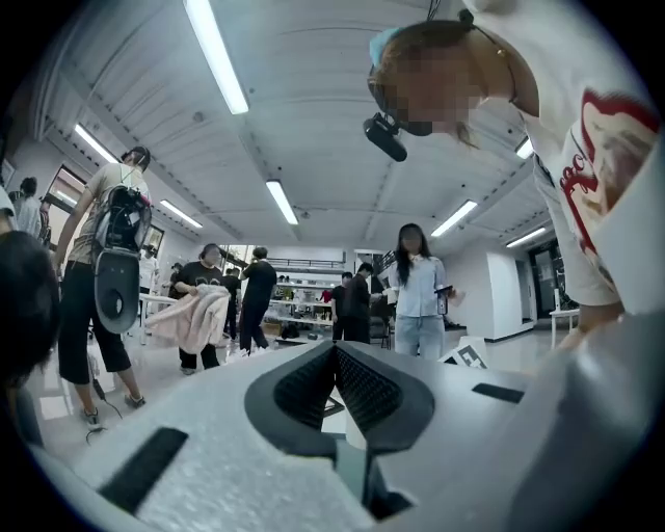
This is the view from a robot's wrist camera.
Operator: please estimate depth for pixel <457, 170>
Use meters. Number only.
Robot: 1.82
Operator: Estimate the camera's range to pixel <469, 254>. Use meters. Number only.
Robot: 3.82
Operator: Can you tell me which is farther away, pixel <271, 138> or pixel <300, 308>?
Robot: pixel <300, 308>
Operator: How far away from the viewer does pixel <280, 182> sit? Use meters. Number only.
Robot: 1.98
Operator: What's the straight distance from pixel <371, 171> over to pixel <271, 138>? Use meters. Number only.
Robot: 1.50
Operator: Tell me how far into the scene pixel <428, 171> sits, measured from the camera. Use meters. Number only.
Robot: 1.99
